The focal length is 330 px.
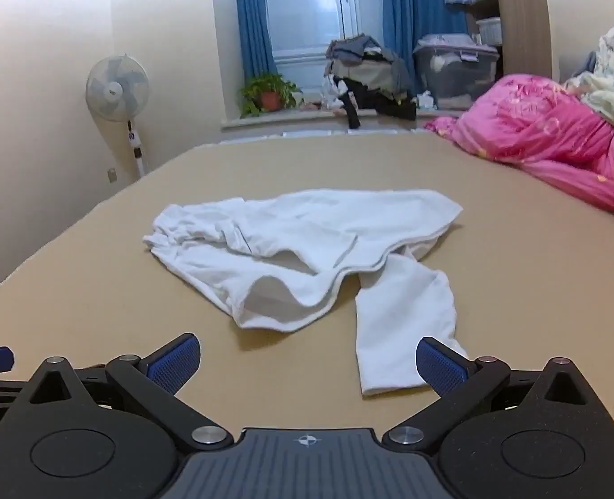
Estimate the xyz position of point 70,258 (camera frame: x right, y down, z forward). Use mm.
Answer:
(-474, 14, 548)

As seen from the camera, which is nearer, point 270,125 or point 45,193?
point 45,193

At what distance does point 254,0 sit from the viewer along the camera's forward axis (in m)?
2.146

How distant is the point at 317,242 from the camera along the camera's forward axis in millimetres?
501

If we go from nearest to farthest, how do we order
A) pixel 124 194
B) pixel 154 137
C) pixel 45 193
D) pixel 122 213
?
1. pixel 122 213
2. pixel 124 194
3. pixel 45 193
4. pixel 154 137

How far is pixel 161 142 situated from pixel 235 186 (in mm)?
1522

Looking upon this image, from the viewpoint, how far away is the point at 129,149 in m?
1.962

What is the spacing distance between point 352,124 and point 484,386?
6.814 feet

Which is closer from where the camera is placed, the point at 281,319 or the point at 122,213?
the point at 281,319

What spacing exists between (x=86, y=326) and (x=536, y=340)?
56.5 cm

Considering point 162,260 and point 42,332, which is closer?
point 42,332

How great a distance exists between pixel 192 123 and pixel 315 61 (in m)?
1.147

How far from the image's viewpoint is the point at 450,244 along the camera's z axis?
552mm

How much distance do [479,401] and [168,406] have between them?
7.3cm

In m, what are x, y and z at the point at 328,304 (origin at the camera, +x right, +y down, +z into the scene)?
(0.024, 0.063, 0.380)

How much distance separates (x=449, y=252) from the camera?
52.5 centimetres

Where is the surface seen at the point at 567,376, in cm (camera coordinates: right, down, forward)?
(7.2, 3.4, 6.6)

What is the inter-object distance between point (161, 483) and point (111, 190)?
240.0cm

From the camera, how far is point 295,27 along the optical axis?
2.329 meters

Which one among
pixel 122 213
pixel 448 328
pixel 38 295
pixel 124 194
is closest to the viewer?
pixel 448 328

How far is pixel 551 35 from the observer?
57.34 inches

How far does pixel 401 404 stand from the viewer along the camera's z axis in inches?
10.22

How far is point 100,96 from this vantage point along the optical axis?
1606 millimetres
